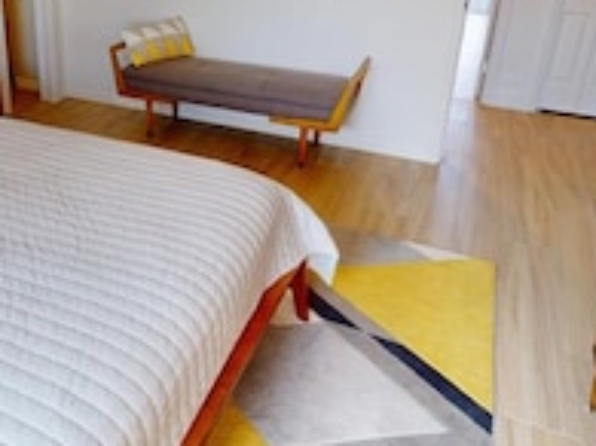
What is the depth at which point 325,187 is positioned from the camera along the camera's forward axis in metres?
3.43

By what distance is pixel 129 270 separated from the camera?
1472mm

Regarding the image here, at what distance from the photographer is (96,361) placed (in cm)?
121

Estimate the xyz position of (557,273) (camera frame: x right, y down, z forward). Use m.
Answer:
(0.95, 0.15, 2.93)

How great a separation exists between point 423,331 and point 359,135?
1.67 metres

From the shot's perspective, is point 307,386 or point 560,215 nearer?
point 307,386

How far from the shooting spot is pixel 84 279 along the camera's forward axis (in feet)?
4.65

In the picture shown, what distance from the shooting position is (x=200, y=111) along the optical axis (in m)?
4.02

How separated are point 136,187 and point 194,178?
0.19m

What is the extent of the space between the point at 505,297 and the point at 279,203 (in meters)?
1.12

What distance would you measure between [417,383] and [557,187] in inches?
72.8

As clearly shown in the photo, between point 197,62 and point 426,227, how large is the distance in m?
1.64

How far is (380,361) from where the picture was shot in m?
2.31

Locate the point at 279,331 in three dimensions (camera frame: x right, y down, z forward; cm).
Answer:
(-12, 36, 235)

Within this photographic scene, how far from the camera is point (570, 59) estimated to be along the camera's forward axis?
462 centimetres

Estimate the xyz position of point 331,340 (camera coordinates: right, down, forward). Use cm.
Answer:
(5, 38, 236)

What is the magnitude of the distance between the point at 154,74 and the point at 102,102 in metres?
0.90

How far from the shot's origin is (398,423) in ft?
6.88

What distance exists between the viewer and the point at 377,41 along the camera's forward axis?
11.8 ft
